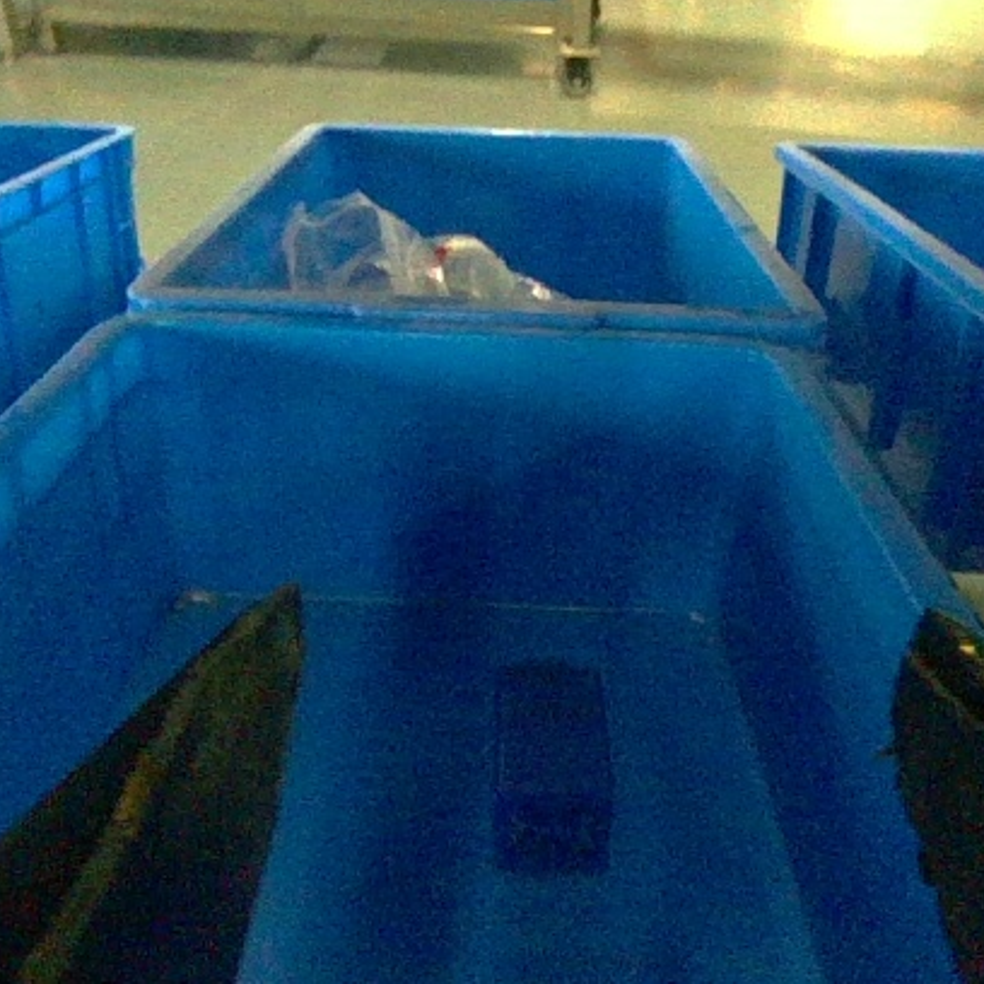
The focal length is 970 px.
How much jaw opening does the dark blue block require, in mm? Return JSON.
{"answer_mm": 42}
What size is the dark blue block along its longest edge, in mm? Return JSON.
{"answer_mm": 82}
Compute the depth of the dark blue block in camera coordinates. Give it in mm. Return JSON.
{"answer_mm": 367}
